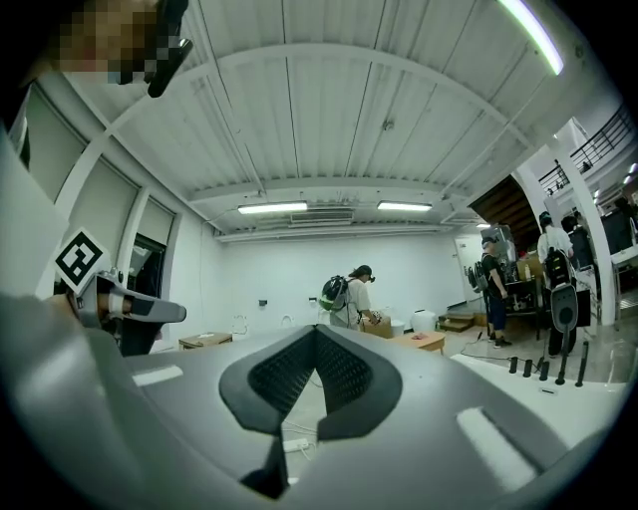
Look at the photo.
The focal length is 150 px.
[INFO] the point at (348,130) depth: 1467 millimeters
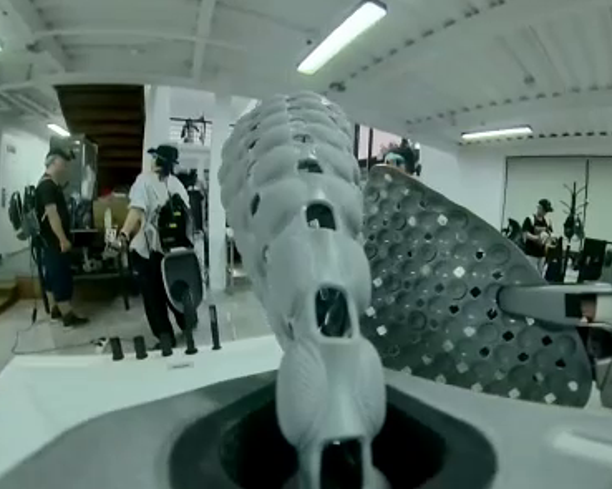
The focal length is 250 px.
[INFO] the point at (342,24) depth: 1529 millimeters
